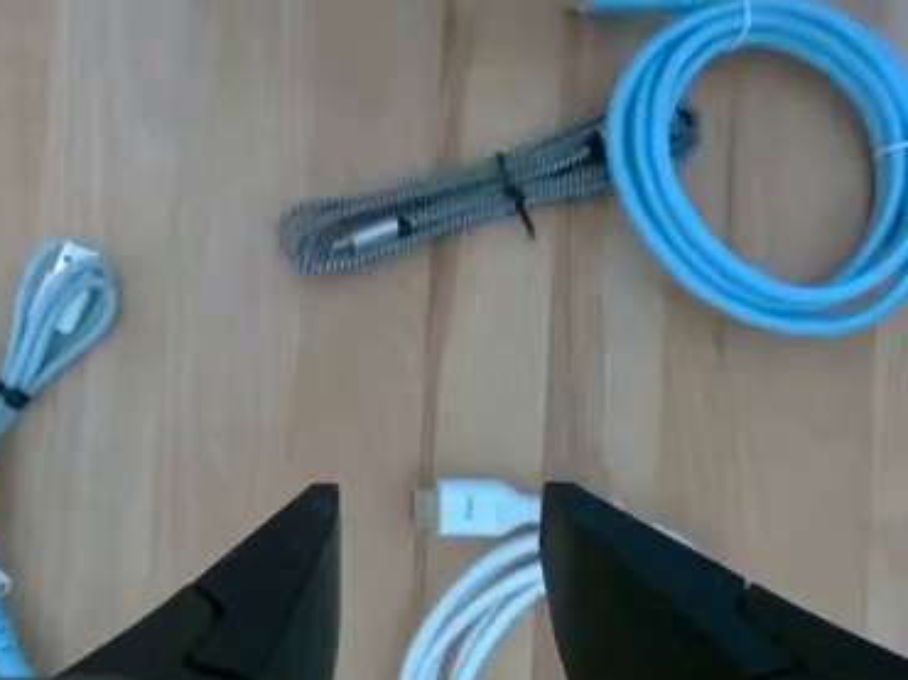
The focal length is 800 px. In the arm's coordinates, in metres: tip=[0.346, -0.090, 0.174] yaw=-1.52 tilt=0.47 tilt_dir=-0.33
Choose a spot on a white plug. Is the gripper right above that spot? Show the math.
White plug: at (469, 509)
Spot straight below the gripper: (302, 467)
Gap right in the image ~ 0.057 m
Gap up in the image ~ -0.015 m
Image right, in the arm's axes = (cos(yaw), sin(yaw)) = (cos(-1.52), sin(-1.52)) = (0.051, -0.999)
Image up, in the arm's axes = (-sin(yaw), cos(yaw)) = (0.999, 0.051)
Move = gap right * image right + gap up * image up = 0.057 * (0.051, -0.999) + (-0.015) * (0.999, 0.051) = (-0.012, -0.058) m
New position = tip + move = (0.346, -0.090) + (-0.012, -0.058) = (0.334, -0.148) m
Length of the move = sqrt((-0.012)**2 + (-0.058)**2) = 0.059 m
Lined up (within 0.02 m)? 0.059 >= 0.02, so no
